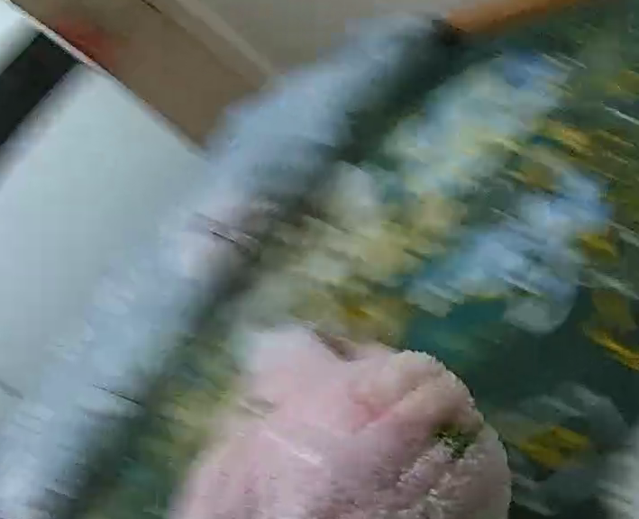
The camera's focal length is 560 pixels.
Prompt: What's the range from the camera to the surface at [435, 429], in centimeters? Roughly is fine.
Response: 12 centimeters

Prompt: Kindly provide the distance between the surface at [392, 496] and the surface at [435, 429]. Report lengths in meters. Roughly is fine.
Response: 0.02 meters

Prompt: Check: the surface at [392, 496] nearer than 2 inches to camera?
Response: no

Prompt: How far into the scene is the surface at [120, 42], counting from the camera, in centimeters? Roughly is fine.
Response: 307 centimeters

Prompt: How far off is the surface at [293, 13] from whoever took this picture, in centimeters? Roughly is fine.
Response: 276 centimeters

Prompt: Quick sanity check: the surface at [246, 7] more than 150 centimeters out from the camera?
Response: yes

